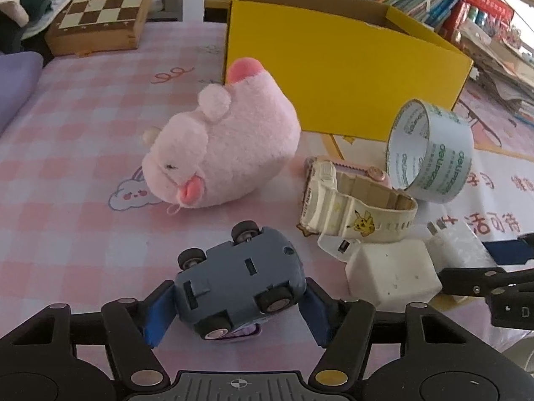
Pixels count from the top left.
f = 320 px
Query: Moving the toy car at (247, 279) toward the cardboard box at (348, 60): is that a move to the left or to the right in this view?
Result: right
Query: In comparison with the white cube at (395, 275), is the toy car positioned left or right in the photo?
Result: left
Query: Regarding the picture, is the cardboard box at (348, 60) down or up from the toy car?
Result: up
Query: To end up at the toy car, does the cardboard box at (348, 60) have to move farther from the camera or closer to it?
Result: closer
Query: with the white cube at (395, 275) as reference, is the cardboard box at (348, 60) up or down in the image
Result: up
